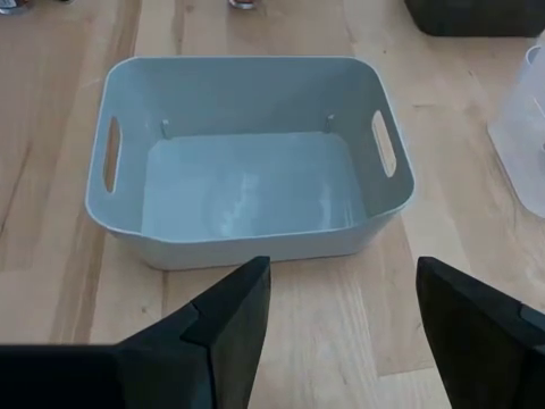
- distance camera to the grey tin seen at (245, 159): 32.6 cm.
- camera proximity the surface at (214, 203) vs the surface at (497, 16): The surface at (214, 203).
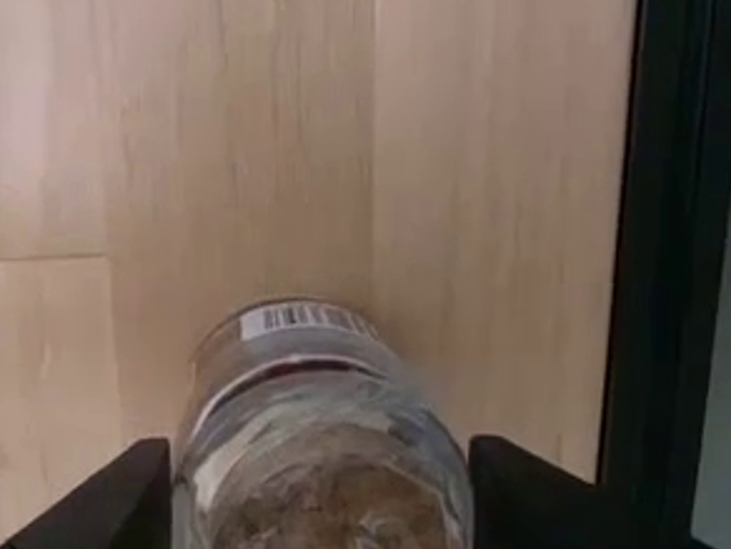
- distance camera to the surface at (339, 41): 13.7 cm.
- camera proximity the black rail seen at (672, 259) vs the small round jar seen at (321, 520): The small round jar.
